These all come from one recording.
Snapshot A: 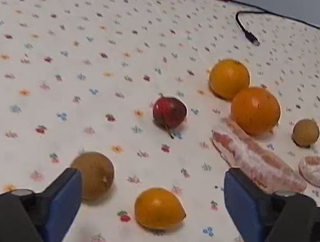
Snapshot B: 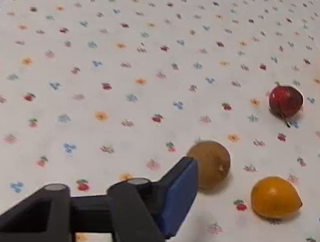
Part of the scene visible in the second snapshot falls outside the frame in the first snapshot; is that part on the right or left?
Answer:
left
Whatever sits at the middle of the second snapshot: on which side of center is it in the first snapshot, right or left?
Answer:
left
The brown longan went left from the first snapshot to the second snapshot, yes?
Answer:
no
